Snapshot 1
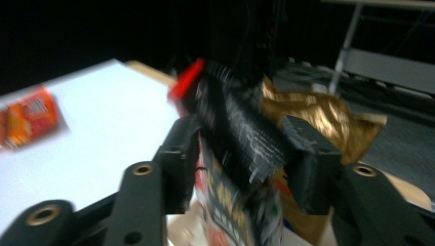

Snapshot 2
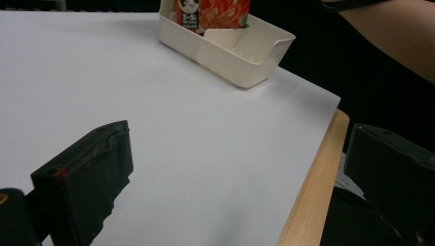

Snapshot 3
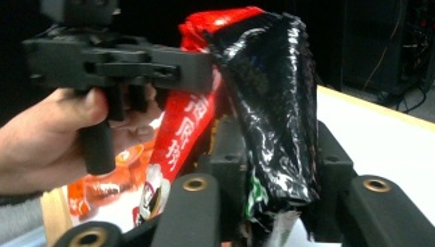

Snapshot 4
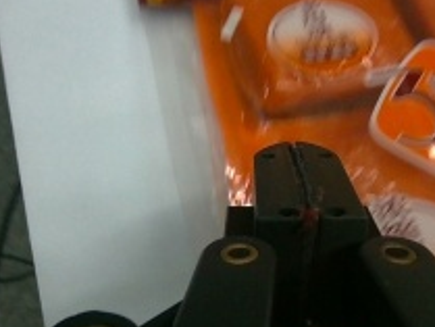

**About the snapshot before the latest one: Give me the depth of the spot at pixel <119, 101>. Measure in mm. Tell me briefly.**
206 millimetres from the camera.

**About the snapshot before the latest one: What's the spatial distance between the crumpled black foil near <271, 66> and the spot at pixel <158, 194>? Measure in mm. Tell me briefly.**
Around 143 millimetres, point to point.

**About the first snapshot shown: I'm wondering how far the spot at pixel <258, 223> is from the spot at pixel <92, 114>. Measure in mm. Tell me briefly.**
486 millimetres or so.

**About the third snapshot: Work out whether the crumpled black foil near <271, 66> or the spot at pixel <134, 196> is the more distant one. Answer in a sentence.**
The more distant is the spot at pixel <134, 196>.

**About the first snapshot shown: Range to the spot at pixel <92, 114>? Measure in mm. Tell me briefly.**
Roughly 479 millimetres from the viewpoint.

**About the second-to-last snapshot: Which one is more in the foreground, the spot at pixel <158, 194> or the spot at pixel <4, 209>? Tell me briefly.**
The spot at pixel <158, 194>, it seems.

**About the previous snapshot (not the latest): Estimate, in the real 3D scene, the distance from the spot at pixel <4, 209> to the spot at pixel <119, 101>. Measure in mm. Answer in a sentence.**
I get 1638 millimetres.

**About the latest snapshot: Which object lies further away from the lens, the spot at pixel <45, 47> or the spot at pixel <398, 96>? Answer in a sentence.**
The more distant is the spot at pixel <45, 47>.

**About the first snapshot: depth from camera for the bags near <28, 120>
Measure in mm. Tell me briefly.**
Maybe 448 millimetres.

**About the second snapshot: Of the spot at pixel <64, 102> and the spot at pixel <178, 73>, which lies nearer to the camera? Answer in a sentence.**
That's the spot at pixel <64, 102>.

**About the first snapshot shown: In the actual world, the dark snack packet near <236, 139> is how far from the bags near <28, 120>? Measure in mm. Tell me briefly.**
Close to 530 millimetres.

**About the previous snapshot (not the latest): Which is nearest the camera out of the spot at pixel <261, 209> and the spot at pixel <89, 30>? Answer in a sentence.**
It looks like the spot at pixel <261, 209> is nearer.

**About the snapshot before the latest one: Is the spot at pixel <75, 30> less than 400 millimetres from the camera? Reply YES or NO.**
YES

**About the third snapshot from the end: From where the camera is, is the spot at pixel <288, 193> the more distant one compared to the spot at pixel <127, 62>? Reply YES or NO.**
NO

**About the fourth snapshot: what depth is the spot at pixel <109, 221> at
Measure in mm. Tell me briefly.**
Approximately 142 millimetres.

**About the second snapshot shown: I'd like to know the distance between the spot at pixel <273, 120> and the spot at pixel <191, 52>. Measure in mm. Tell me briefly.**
~189 millimetres

